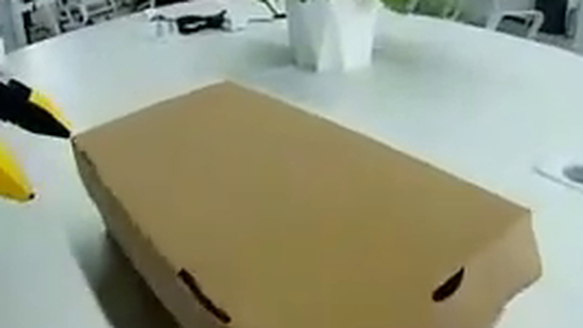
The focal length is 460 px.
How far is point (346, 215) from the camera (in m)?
0.221
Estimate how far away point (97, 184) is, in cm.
27.4
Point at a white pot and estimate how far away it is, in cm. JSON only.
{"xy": [328, 25], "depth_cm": 67.0}
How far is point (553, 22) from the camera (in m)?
4.176
